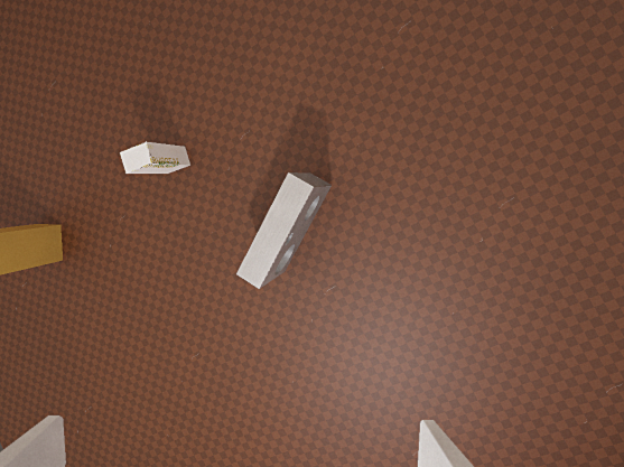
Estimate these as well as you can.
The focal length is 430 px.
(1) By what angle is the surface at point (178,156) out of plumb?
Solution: approx. 0 degrees
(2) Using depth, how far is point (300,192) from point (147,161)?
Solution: approx. 159 millimetres
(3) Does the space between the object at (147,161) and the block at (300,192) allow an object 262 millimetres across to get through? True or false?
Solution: false
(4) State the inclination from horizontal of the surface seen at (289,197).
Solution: approx. 0 degrees
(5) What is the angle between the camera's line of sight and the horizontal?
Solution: approx. 74 degrees
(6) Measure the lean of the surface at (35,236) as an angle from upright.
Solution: approx. 0 degrees
